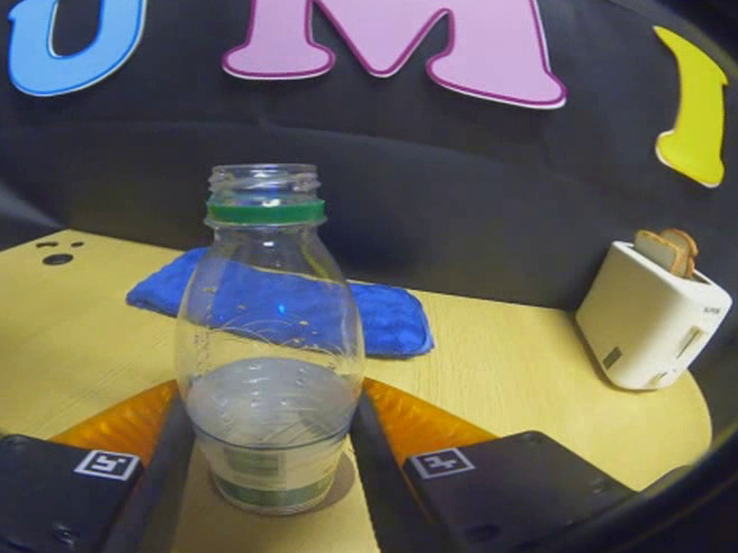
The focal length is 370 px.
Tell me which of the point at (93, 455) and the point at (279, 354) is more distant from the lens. The point at (279, 354).
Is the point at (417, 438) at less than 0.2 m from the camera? Yep.
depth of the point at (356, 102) 0.407 m.
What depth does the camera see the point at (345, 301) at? 0.110 m.
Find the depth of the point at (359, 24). 0.345 m.
